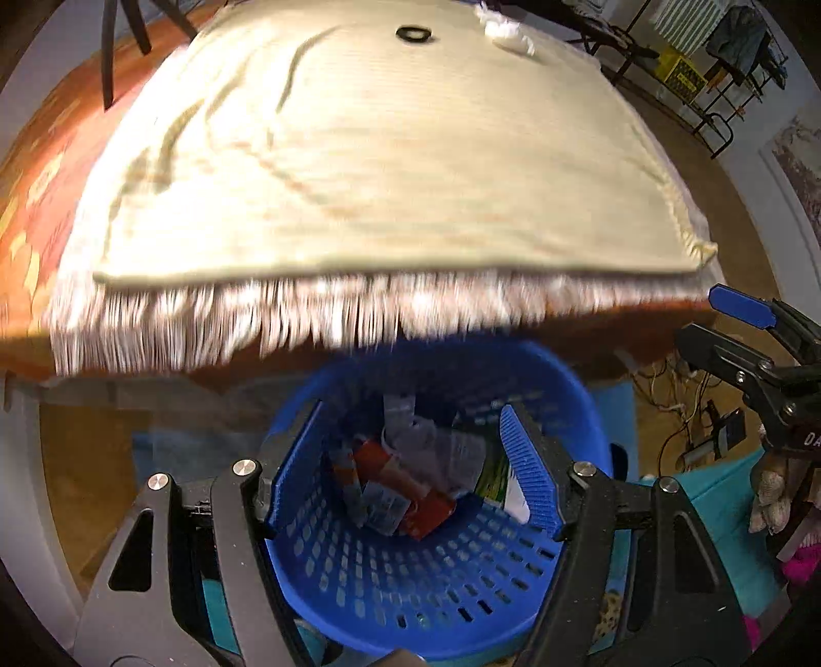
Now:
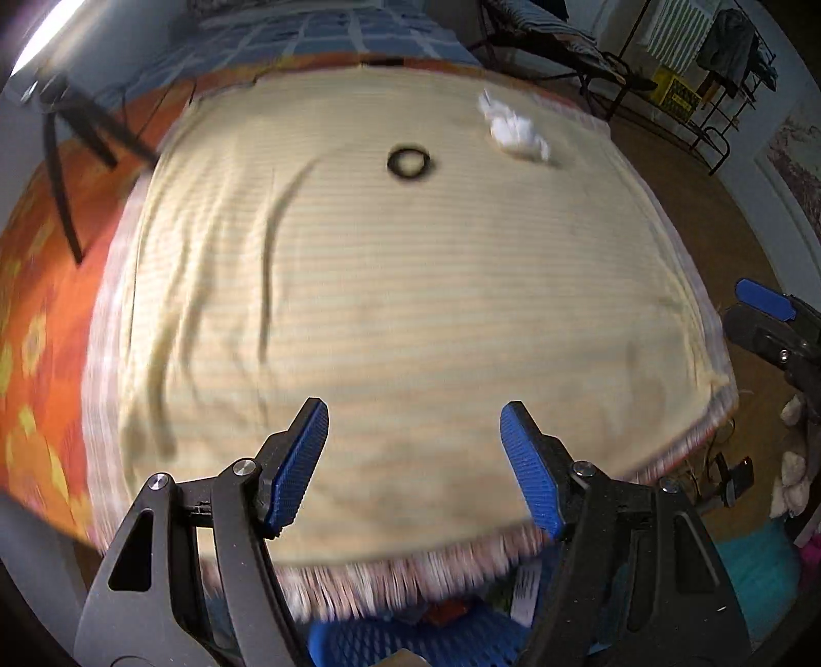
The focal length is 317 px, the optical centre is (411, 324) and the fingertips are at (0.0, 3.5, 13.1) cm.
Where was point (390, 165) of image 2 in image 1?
[398, 33]
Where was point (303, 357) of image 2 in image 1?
[314, 109]
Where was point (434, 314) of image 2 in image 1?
[428, 101]
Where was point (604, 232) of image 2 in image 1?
[584, 108]
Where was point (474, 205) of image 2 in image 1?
[466, 62]
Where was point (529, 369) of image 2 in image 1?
[512, 149]
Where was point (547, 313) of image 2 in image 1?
[528, 125]
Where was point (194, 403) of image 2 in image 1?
[207, 140]
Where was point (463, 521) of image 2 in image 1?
[454, 243]
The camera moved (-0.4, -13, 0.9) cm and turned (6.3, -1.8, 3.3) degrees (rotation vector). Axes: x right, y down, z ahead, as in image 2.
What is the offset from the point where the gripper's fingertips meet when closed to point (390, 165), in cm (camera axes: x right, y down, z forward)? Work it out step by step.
In image 1: (398, 33)
Lens distortion: too large to triangulate
Depth ≈ 23.3 cm
Right of the camera ≈ -1.7 cm
Down from the camera ≈ -12.9 cm
Offset = (right, down, depth) - fingertips = (-1.7, -12.9, 23.3) - (0.0, 3.5, 13.1) = (-1.7, -16.4, 10.2) cm
Between the fingers? no
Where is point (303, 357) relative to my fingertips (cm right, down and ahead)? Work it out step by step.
In image 1: (314, 109)
Lens distortion: too large to triangulate
Depth ≈ 16.6 cm
Right of the camera ≈ -5.9 cm
Down from the camera ≈ 1.8 cm
Offset = (right, down, depth) - fingertips = (-5.9, 1.8, 16.6) - (0.0, 3.5, 13.1) = (-5.9, -1.7, 3.5) cm
Between the fingers? no
